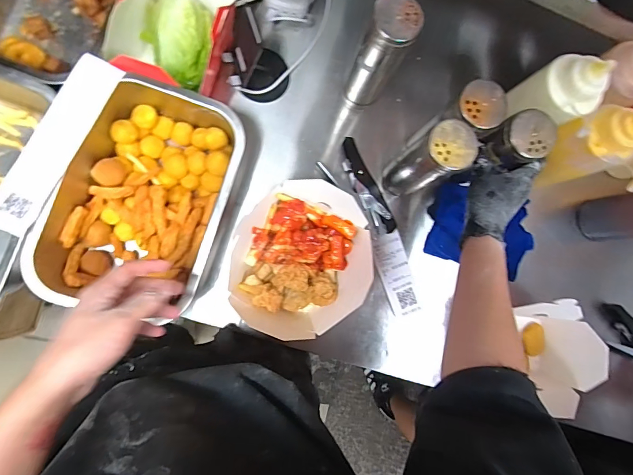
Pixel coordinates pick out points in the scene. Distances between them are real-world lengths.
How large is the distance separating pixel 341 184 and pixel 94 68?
1.238 ft

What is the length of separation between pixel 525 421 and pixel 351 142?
453 millimetres

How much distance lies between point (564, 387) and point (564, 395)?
0.038 feet

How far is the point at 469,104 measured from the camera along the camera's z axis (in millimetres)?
462

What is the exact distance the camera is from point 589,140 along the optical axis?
0.48m

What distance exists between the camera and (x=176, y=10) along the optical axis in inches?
21.30

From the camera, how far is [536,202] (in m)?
0.85

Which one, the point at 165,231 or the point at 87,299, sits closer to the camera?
the point at 87,299

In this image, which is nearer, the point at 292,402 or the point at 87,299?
the point at 87,299

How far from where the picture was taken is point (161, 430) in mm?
326

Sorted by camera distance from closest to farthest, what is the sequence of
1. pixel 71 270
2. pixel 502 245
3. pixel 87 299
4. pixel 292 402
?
pixel 87 299
pixel 292 402
pixel 502 245
pixel 71 270

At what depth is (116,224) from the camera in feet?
1.87

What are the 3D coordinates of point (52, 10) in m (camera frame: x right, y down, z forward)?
(-0.408, -0.351, 0.597)

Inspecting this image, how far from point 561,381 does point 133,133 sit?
0.77 m

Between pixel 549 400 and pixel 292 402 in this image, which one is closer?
pixel 292 402

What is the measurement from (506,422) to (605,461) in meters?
0.51

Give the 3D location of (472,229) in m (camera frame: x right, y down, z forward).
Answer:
(0.200, -0.010, 0.485)

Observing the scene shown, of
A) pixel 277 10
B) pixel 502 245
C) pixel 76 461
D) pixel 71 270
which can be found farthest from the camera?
pixel 277 10

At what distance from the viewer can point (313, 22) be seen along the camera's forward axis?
27.24 inches

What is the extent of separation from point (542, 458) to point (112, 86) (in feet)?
2.00

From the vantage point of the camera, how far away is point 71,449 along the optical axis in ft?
0.98

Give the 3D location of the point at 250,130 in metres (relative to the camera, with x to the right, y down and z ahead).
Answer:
(-0.117, -0.189, 0.675)

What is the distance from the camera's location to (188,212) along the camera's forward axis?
21.93 inches
